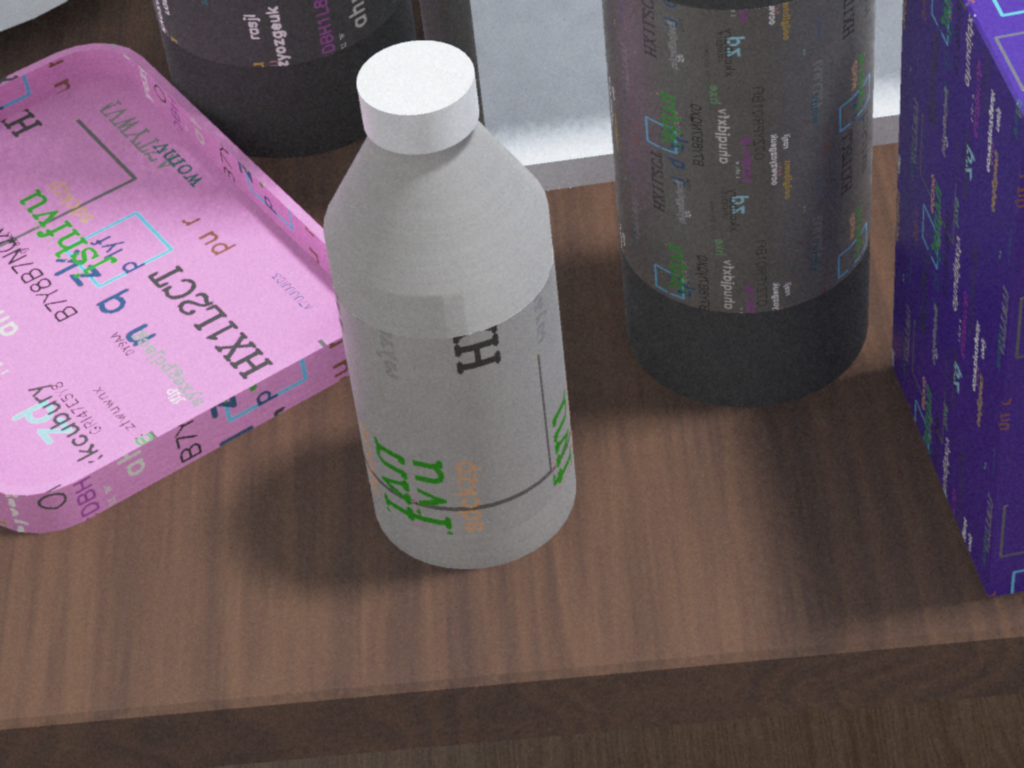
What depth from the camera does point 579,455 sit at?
0.753m

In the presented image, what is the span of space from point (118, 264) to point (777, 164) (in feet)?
0.805

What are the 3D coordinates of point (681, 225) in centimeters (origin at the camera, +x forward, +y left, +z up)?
(71.5, -4.9, 4.5)

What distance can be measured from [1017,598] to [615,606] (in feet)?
0.370

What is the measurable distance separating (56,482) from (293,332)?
0.322ft

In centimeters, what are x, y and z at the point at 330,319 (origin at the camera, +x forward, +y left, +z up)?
(80.0, 5.8, 2.1)

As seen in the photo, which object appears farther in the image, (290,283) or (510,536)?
(290,283)

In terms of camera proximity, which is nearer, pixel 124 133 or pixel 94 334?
pixel 94 334

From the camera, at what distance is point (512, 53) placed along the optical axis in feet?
2.867

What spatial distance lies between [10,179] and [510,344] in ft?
0.878

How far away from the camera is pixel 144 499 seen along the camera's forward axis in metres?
0.755

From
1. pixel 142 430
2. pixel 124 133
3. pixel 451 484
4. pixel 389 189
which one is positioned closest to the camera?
pixel 389 189

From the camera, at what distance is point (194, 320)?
80.5 cm

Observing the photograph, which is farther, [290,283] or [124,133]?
[124,133]

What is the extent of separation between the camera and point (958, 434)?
27.50 inches

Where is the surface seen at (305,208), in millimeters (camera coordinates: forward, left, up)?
(844, 70, 59)

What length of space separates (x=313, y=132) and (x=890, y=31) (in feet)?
0.664

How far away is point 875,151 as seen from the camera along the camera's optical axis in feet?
2.753

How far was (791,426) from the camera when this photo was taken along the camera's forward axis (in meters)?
0.754

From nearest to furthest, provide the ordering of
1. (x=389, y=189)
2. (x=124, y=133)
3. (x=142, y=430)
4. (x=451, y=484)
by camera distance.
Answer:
(x=389, y=189) → (x=451, y=484) → (x=142, y=430) → (x=124, y=133)

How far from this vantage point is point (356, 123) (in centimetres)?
86.1

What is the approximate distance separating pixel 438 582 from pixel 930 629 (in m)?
0.141

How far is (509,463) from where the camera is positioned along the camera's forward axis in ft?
2.289
